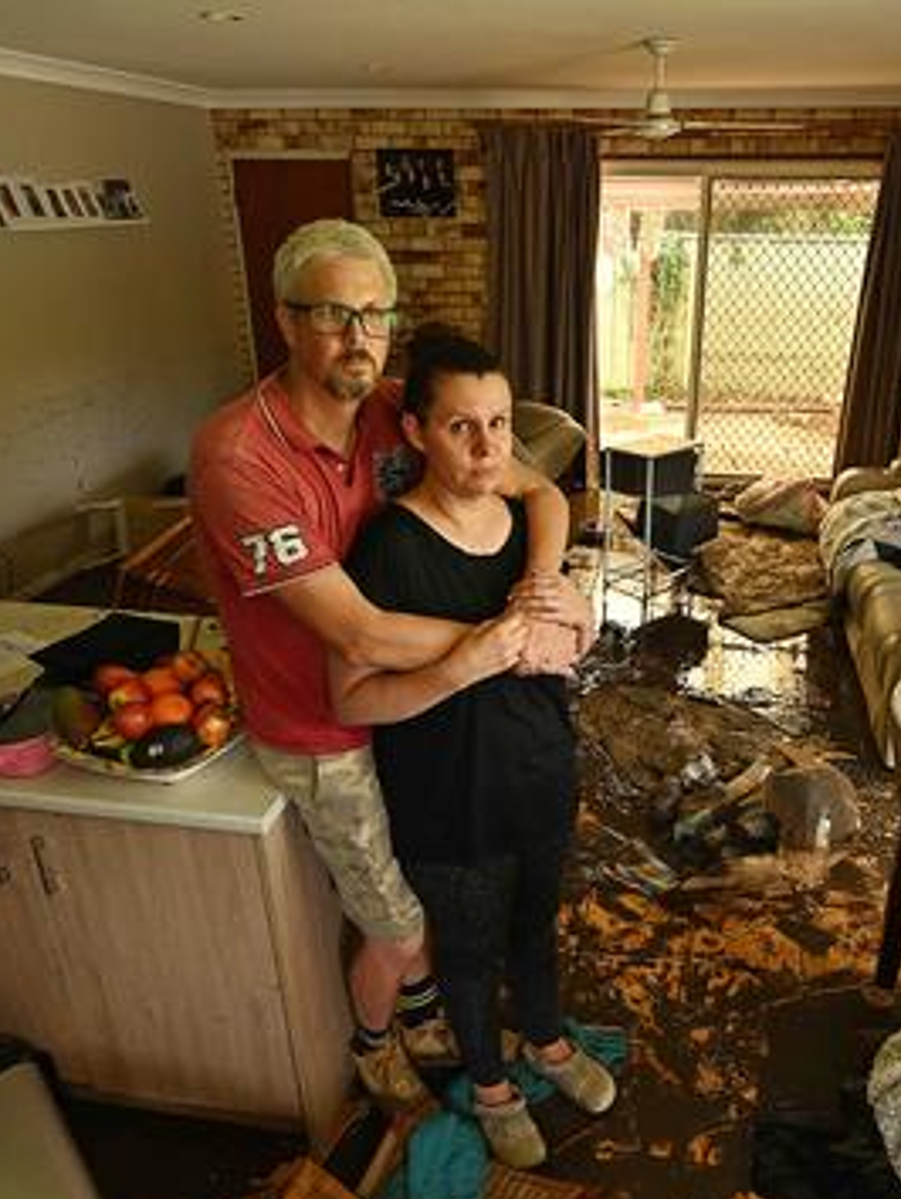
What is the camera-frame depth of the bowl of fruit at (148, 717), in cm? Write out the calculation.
Opposite edges: (59, 718), (237, 718)
True size parallel to the image plane ≈ 27.0 cm
Size in the image = 237 − 59 = 178 px
Focal length ≈ 920 px
Distance = focal length × true size ÷ size in the image = 920 × 27.0 ÷ 178 = 139.6 cm
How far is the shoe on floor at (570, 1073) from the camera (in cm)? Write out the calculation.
Opposite edges: (526, 1046), (606, 1112)
True size parallel to the image plane ≈ 19.8 cm
Size in the image = √((606 − 526)² + (1112 − 1046)²) = 104 px
Distance = focal length × true size ÷ size in the image = 920 × 19.8 ÷ 104 = 175.2 cm
